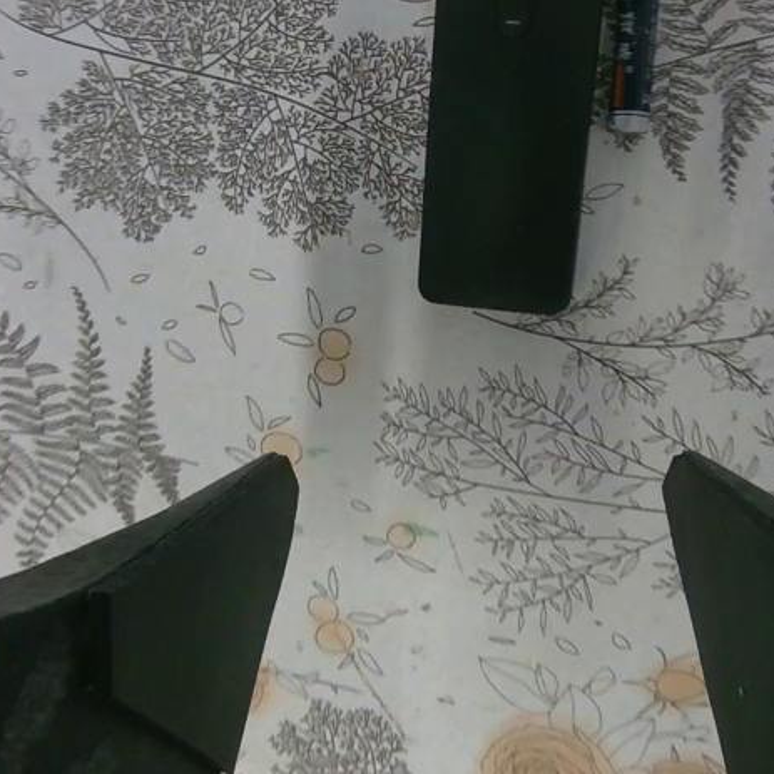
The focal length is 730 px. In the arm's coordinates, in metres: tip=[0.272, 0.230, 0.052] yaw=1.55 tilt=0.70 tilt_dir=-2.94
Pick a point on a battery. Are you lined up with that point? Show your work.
Battery: pixel (636, 56)
Going straight down, the gripper lands at: (515, 414)
Gap right in the image ≈ 0.029 m
Gap up in the image ≈ 0.087 m
Image right, in the arm's axes = (cos(yaw), sin(yaw)) = (cos(1.55), sin(1.55)) = (0.021, 1.000)
Image up, in the arm's axes = (-sin(yaw), cos(yaw)) = (-1.000, 0.021)
Move = gap right × image right + gap up × image up = 0.029 × (0.021, 1.000) + 0.087 × (-1.000, 0.021) = (-0.086, 0.031) m
New position = tip + move = (0.272, 0.230) + (-0.086, 0.031) = (0.186, 0.261) m
Length of the move = √((-0.086)² + 0.031²) = 0.091 m
Lined up (within 0.02 m)? 0.091 ≥ 0.02, so no
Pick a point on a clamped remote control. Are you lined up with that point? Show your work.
Clamped remote control: pixel (519, 17)
Going straight down, the gripper lands at: (515, 414)
Gap right in the image ≈ 0.003 m
Gap up in the image ≈ 0.096 m
Image right, in the arm's axes = (cos(yaw), sin(yaw)) = (cos(1.55), sin(1.55)) = (0.021, 1.000)
Image up, in the arm's axes = (-sin(yaw), cos(yaw)) = (-1.000, 0.021)
Move = gap right × image right + gap up × image up = 0.003 × (0.021, 1.000) + 0.096 × (-1.000, 0.021) = (-0.096, 0.005) m
New position = tip + move = (0.272, 0.230) + (-0.096, 0.005) = (0.176, 0.235) m
Length of the move = √((-0.096)² + 0.005²) = 0.096 m
Lined up (within 0.02 m)? 0.096 ≥ 0.02, so no
